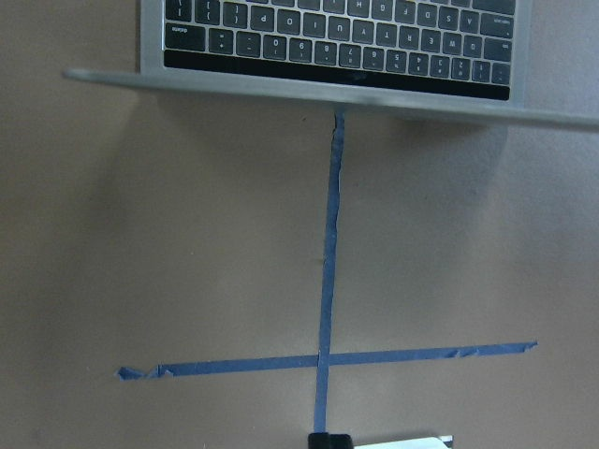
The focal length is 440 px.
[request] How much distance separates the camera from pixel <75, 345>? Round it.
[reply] about 31 cm
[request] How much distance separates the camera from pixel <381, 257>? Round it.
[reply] about 36 cm
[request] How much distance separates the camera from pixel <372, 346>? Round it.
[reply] about 37 cm
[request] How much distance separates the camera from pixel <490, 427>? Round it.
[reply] about 41 cm
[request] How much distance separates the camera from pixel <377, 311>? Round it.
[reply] about 37 cm
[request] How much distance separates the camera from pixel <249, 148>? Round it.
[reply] about 32 cm
